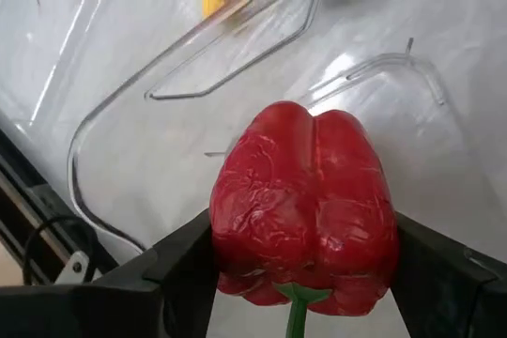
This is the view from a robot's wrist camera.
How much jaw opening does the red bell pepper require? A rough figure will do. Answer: roughly 5 centimetres
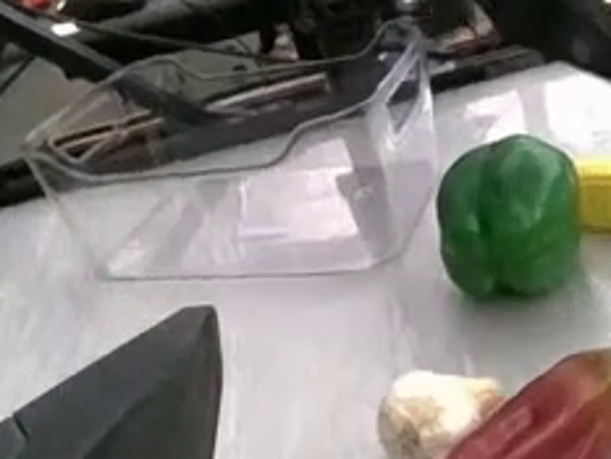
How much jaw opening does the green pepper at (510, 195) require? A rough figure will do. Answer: roughly 7 centimetres
